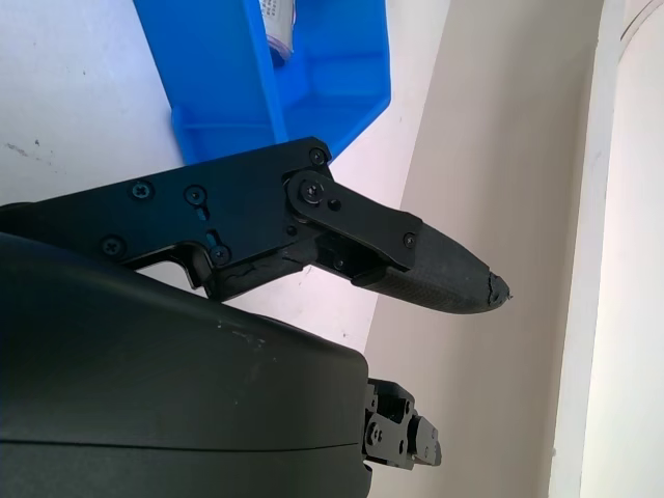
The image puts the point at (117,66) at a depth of 0.184m.
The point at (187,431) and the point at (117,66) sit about 0.185m from each other.
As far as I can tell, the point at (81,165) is 0.177m from the camera.
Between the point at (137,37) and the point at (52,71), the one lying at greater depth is the point at (137,37).
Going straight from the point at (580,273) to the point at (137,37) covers 0.392m.
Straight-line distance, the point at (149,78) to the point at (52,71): 0.044m.
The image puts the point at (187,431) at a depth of 0.059m.
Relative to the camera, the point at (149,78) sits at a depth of 0.199m.
